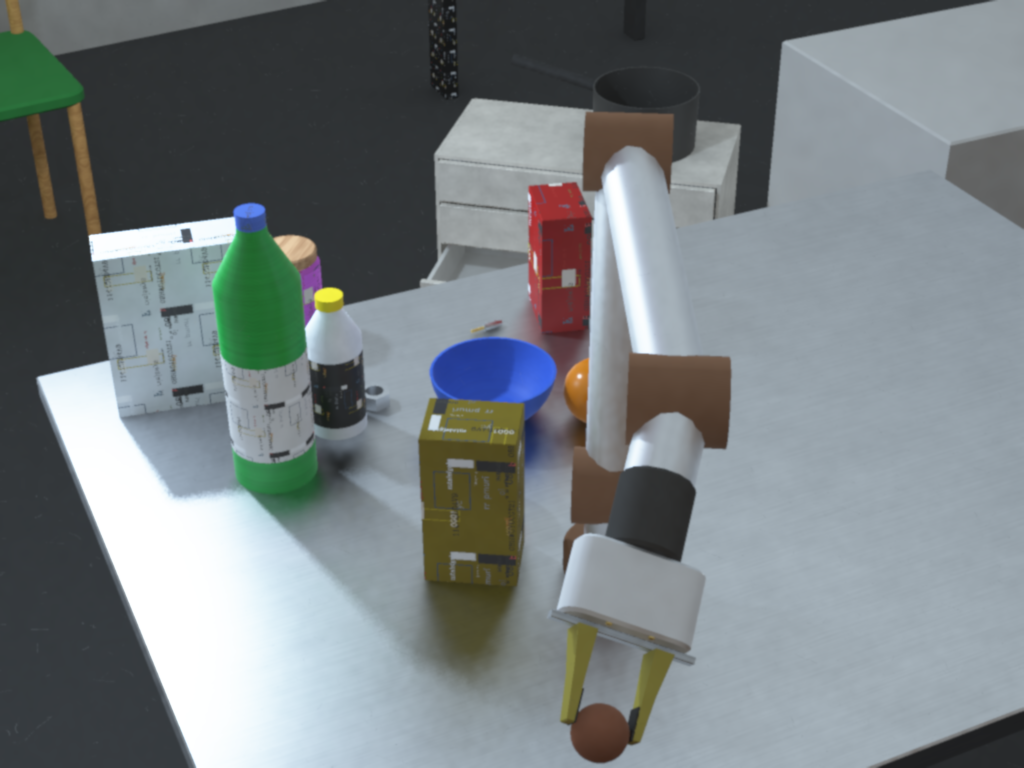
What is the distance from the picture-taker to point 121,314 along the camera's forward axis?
1.755 metres

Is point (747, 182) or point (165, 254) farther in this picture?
point (747, 182)

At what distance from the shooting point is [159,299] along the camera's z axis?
175.8cm

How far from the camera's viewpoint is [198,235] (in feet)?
5.771

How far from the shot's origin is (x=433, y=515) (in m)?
1.541

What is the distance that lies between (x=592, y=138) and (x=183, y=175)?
275.9cm

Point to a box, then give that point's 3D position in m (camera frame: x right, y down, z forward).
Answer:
(472,491), at (-0.037, 0.101, 1.520)

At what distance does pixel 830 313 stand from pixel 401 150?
7.564 feet

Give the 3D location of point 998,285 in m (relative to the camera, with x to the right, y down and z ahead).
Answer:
(0.619, -0.125, 2.063)

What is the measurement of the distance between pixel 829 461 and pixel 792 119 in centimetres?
133.2

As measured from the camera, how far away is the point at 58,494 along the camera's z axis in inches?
115.92

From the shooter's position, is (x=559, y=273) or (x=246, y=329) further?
(x=559, y=273)

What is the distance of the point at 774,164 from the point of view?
303.6 centimetres

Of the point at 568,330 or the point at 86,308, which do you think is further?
the point at 86,308

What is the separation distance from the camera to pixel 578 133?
313.5 centimetres

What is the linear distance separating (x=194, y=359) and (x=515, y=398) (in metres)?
0.363

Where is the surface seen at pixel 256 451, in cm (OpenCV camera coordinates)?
(-26.4, 7.0, 167.6)

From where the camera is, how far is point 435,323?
6.534 feet
